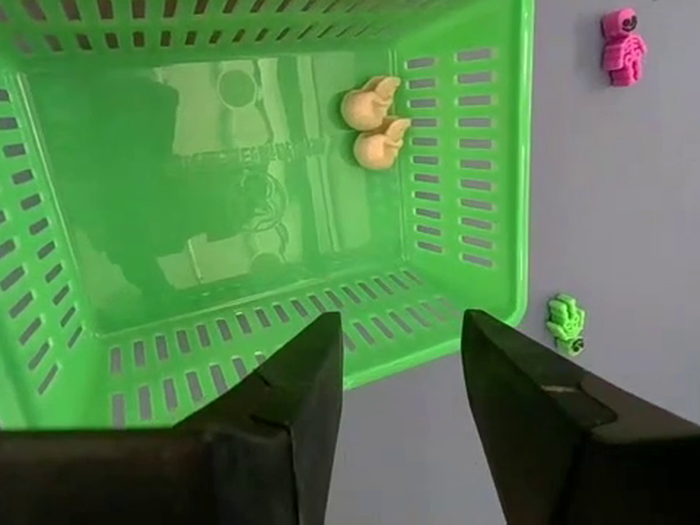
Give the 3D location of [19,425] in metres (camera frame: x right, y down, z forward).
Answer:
(-0.073, 0.036, 0.105)

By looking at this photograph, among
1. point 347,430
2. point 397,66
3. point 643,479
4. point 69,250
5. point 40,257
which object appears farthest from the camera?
point 347,430

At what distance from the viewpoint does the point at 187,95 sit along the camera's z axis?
154 millimetres

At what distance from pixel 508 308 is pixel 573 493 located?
0.108m

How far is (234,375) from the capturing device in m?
0.144

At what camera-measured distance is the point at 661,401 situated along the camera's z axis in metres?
0.322

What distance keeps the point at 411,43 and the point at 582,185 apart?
13.0 cm

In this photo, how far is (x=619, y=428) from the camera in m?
0.058

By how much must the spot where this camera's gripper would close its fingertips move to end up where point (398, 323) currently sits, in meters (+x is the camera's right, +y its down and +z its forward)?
(0.005, 0.003, 0.057)

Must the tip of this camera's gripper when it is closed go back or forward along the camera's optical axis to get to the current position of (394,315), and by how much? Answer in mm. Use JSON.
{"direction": "forward", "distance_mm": 61}

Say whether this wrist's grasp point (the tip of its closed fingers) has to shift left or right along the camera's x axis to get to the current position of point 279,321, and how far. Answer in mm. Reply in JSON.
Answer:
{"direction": "left", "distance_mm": 37}

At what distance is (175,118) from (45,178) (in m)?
0.042

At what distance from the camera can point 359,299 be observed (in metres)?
0.180

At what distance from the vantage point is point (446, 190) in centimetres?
17.6

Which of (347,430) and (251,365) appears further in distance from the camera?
(347,430)

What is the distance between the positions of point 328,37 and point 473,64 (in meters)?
0.049

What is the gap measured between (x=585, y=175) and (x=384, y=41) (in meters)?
0.135

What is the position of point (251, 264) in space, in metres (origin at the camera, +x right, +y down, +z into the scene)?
(-0.037, 0.001, 0.177)

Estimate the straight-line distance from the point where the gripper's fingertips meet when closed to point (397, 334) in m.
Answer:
0.051

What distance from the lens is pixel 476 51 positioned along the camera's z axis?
0.149m

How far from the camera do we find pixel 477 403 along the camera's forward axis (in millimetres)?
95

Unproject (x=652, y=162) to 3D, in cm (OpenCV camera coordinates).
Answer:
(17.0, -5.6, 26.2)

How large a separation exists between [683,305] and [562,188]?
5.80 inches

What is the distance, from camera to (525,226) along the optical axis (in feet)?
0.513

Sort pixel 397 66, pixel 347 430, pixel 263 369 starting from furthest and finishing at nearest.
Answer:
1. pixel 347 430
2. pixel 397 66
3. pixel 263 369

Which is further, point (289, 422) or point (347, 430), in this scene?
point (347, 430)

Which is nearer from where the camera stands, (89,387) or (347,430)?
(89,387)
